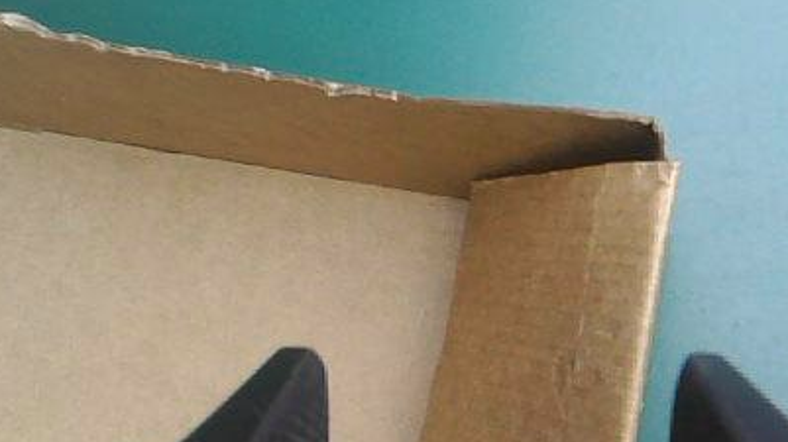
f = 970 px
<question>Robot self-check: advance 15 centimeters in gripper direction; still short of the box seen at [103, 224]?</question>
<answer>yes</answer>
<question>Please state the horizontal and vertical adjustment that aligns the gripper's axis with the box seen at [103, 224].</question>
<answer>It's 13.9 centimeters to the left and 7.0 centimeters down in the gripper's frame.</answer>
